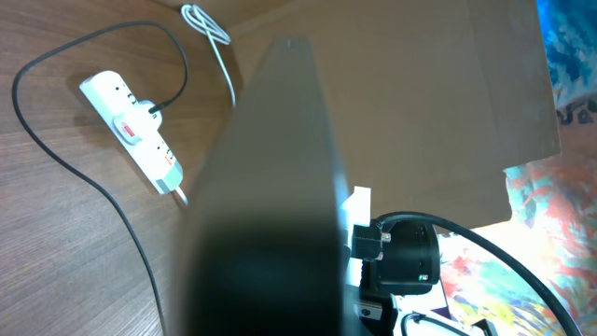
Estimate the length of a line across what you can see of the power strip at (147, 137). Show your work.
Actual span ≈ 20.1 cm
Edge pixels: (99, 73), (180, 181)
Span in pixels = √((180 − 99)² + (181 − 73)²) = 135 px
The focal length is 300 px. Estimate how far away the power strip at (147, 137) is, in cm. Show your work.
Distance = focal length × actual span / span in pixels = 300 × 20.1 / 135 = 44.7 cm
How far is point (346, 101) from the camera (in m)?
0.85
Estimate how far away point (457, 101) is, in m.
0.79
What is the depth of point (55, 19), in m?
0.41
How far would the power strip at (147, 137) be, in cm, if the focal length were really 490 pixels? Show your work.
Distance = focal length × actual span / span in pixels = 490 × 20.1 / 135 = 73.0 cm
